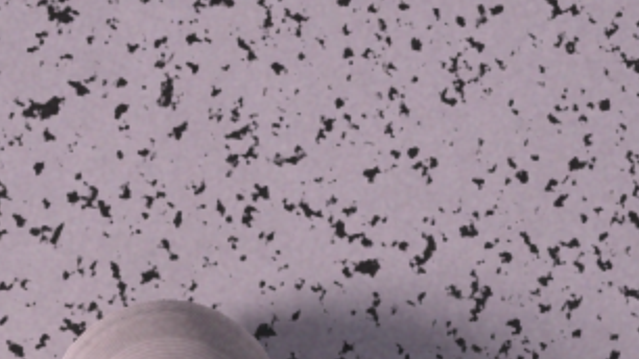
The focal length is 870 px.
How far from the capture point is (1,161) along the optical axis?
0.223m

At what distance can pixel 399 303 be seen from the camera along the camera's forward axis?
0.238 m

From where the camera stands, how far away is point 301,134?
0.791ft

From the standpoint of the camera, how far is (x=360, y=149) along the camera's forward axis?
0.799ft

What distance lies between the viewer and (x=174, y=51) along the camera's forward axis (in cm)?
23.8

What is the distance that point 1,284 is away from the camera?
0.713ft
